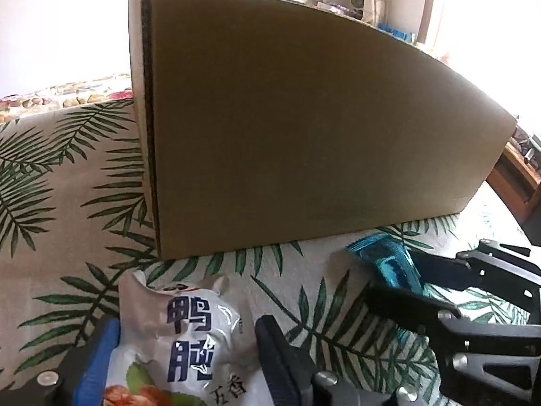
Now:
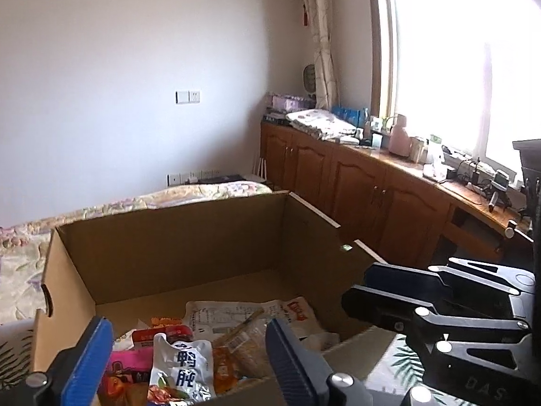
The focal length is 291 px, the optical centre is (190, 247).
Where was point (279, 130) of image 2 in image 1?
hidden
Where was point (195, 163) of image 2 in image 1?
hidden
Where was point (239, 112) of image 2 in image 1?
hidden
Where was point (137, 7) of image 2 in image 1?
out of view
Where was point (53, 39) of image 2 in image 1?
out of view
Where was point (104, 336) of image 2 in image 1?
on the gripper
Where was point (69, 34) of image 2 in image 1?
out of view
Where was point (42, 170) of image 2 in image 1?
[66, 46]
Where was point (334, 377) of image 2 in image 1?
on the gripper
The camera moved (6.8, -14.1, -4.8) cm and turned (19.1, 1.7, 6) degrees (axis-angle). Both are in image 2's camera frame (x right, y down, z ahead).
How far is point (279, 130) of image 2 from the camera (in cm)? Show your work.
In image 1: hidden, so can't triangulate
Depth by eye ≈ 186.4 cm
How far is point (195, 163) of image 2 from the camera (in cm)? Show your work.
In image 1: hidden, so can't triangulate
Depth by eye ≈ 207.1 cm
